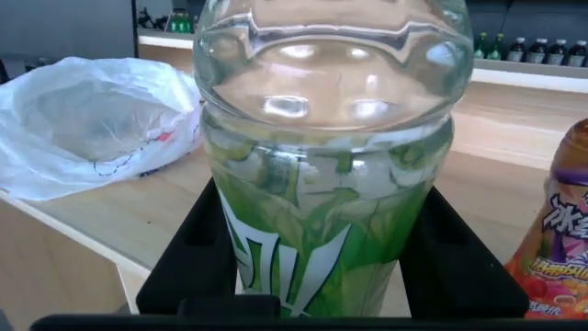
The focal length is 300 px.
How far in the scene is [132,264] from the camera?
1.082 feet

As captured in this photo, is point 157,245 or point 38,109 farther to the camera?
point 38,109

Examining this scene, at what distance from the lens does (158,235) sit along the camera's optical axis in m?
0.363

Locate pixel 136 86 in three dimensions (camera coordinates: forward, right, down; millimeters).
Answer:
(585, -298, -153)

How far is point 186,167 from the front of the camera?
19.92 inches

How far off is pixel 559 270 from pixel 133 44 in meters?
0.839

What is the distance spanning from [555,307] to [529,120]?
38.1cm

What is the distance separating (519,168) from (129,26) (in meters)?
0.863

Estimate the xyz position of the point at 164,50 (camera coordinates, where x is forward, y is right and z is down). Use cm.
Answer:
(79.4, -33.0, -30.5)

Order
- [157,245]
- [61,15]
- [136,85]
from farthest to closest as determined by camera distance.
[61,15] → [136,85] → [157,245]

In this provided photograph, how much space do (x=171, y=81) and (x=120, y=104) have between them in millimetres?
113

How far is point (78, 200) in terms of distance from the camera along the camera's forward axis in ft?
1.376

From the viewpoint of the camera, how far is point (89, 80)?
0.548 metres

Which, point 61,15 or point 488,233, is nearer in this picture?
point 488,233

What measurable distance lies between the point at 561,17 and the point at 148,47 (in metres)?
1.866

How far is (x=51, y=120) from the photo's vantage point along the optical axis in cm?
52.6

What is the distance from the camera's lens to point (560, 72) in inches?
17.14

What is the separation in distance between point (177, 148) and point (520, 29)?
1860mm

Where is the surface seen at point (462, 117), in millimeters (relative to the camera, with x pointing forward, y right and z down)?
(548, 310, -89)

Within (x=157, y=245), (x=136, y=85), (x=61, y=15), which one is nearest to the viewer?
(x=157, y=245)

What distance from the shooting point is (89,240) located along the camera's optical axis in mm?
361

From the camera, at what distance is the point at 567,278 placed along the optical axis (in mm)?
230

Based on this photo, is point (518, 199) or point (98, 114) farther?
point (98, 114)
